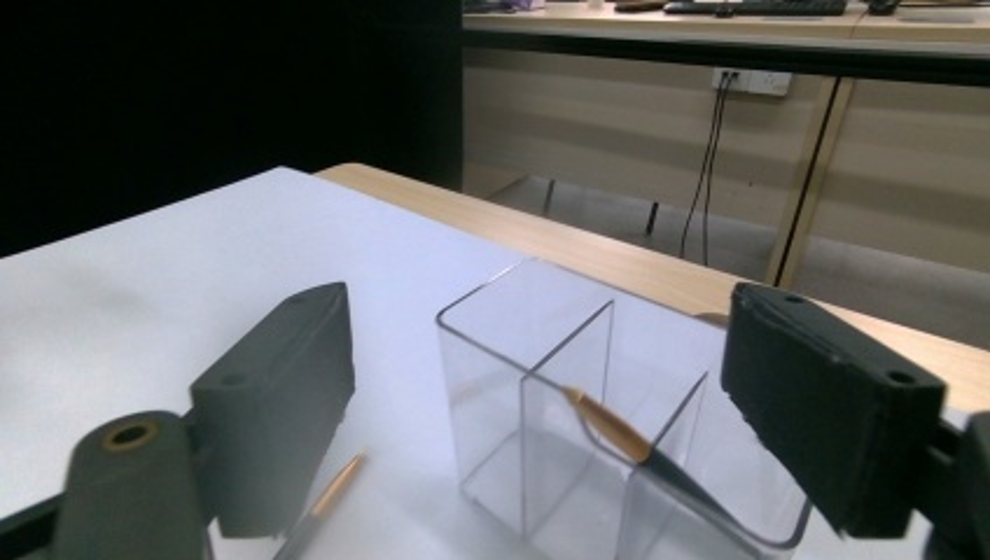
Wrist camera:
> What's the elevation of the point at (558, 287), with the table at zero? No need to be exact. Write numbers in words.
nine centimetres
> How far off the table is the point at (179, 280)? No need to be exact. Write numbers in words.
zero centimetres
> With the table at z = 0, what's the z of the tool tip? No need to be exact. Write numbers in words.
fifteen centimetres
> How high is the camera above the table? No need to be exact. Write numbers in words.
twenty-one centimetres
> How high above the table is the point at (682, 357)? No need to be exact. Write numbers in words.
eight centimetres
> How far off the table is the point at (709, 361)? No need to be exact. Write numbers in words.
nine centimetres
